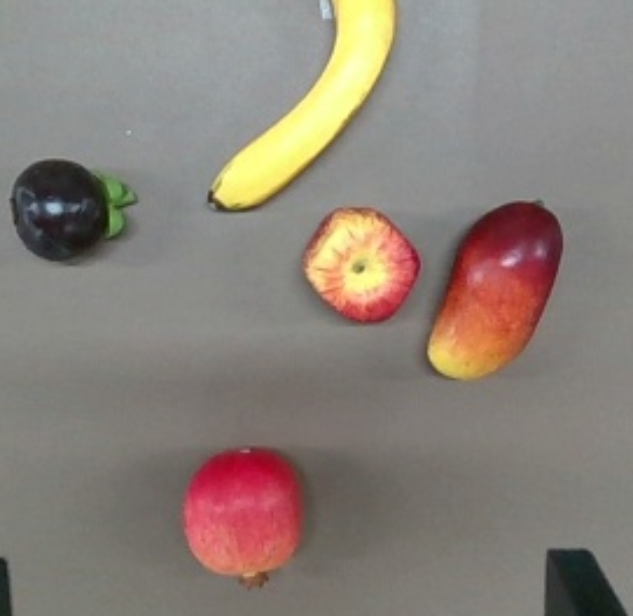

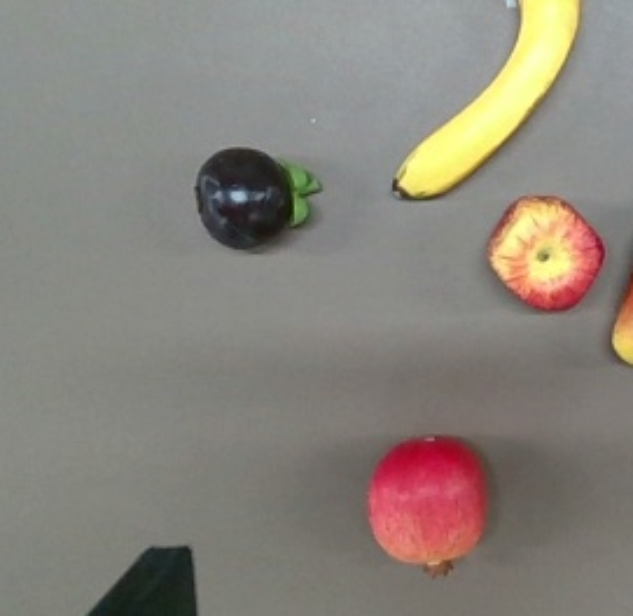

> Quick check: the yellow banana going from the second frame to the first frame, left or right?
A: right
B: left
B: left
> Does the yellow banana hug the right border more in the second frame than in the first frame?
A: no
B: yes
B: yes
